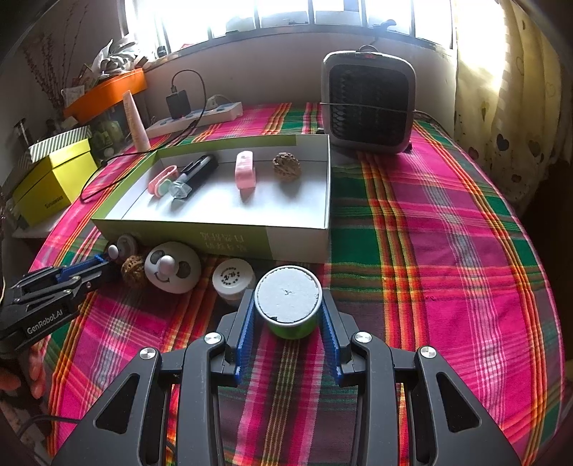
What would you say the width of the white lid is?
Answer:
3.3cm.
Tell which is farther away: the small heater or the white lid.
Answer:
The small heater.
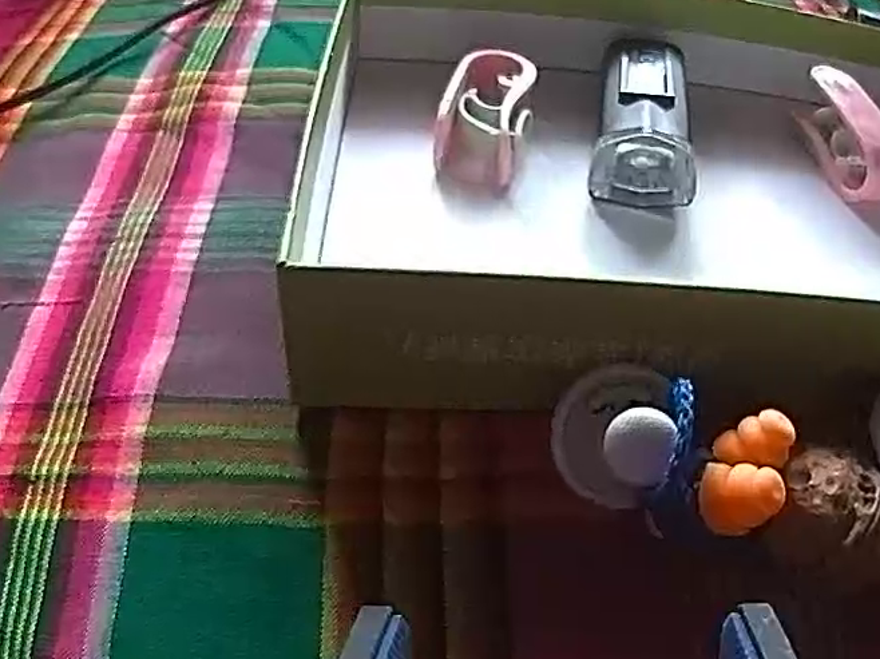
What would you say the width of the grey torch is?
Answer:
2.3cm.
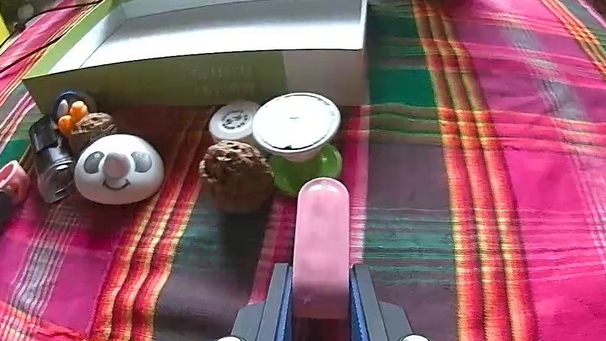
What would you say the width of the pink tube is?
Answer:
1.7cm.
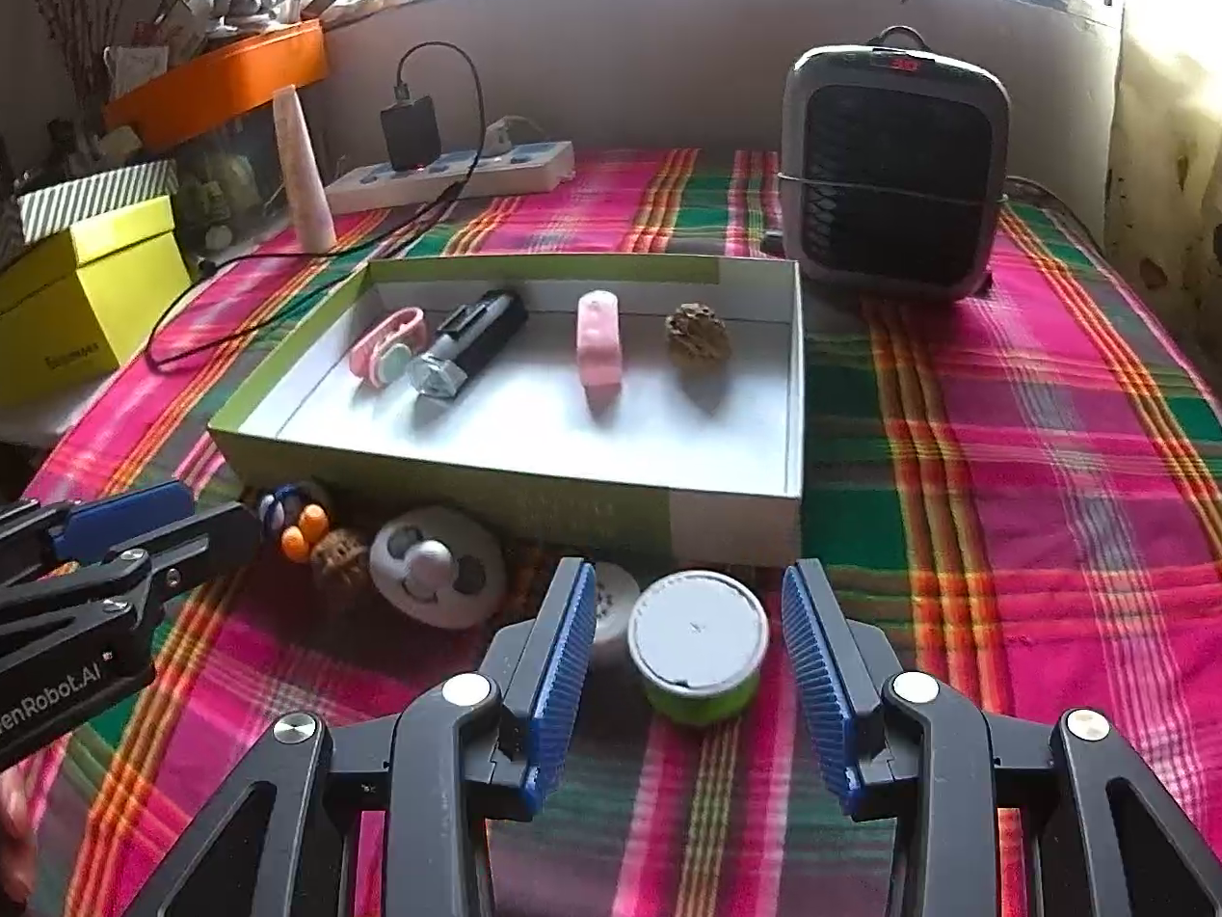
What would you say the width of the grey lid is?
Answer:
3.4cm.
